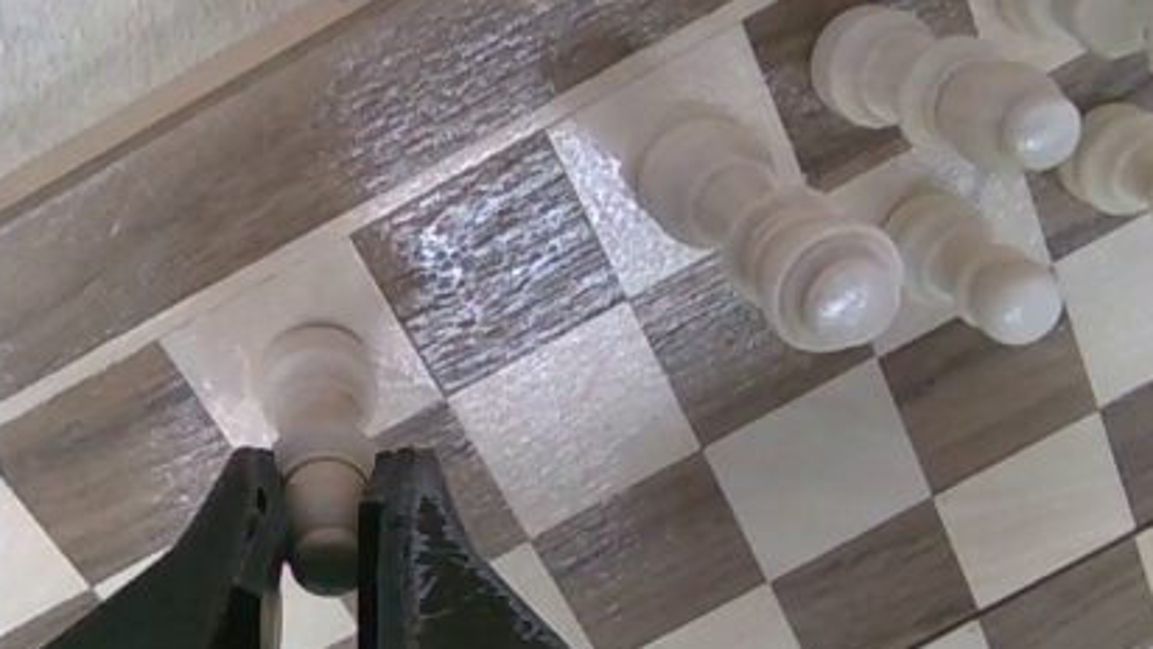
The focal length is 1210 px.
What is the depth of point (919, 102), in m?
0.145
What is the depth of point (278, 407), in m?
0.170
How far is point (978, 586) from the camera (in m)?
0.207
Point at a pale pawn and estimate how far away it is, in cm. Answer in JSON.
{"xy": [969, 102], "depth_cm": 13.6}
